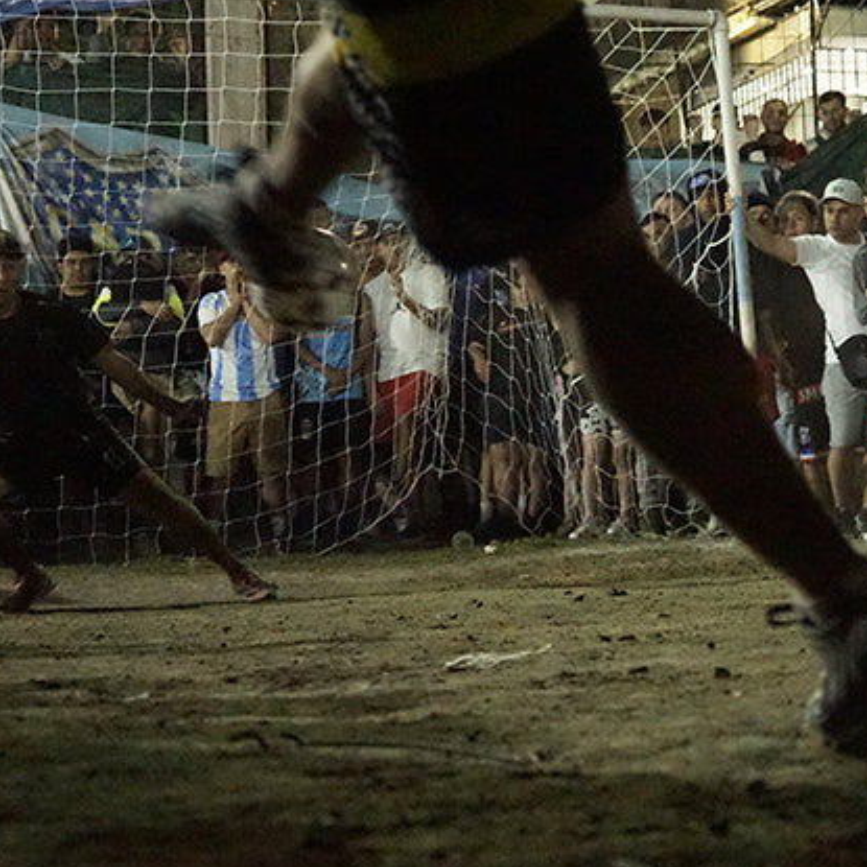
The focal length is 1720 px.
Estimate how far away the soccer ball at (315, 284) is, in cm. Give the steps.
Opposite edges: (266, 318), (347, 245)
Physical span ≈ 16.7 cm
Apparent span = √((347 − 266)² + (318 − 245)²) = 109 px
Depth = focal length × physical span ÷ apparent span = 1720 × 16.7 ÷ 109 = 263.5 cm
